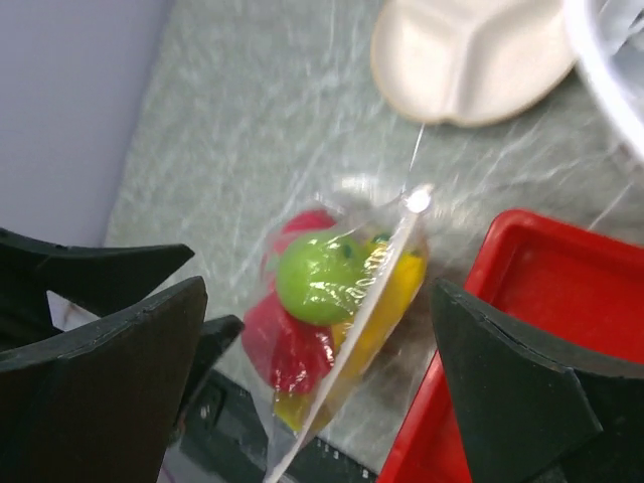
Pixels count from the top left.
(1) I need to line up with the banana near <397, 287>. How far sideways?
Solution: Just about 60 mm to the right.
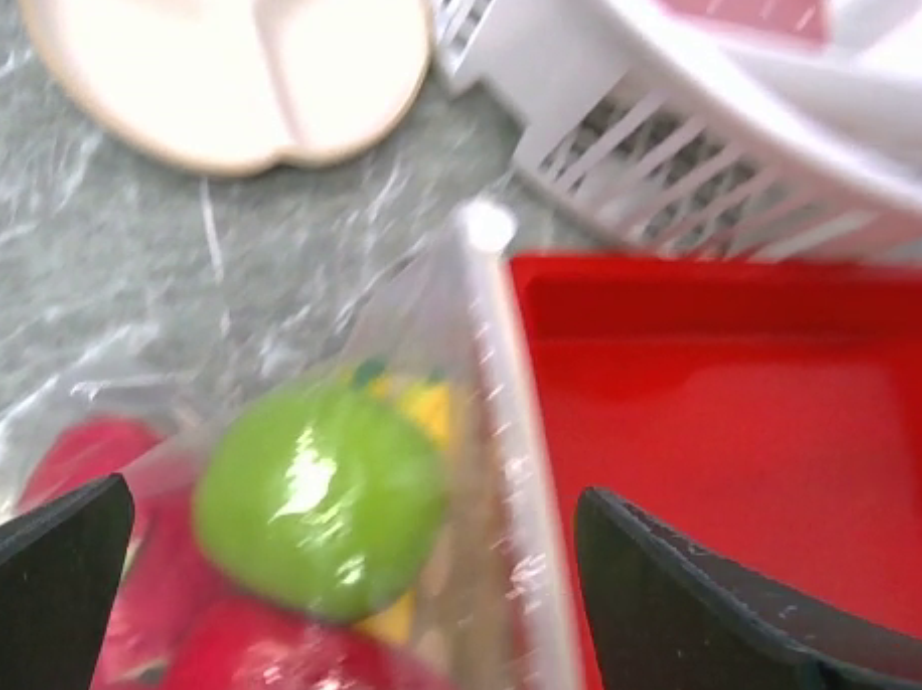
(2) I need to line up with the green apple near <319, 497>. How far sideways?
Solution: Just about 14 mm to the left.
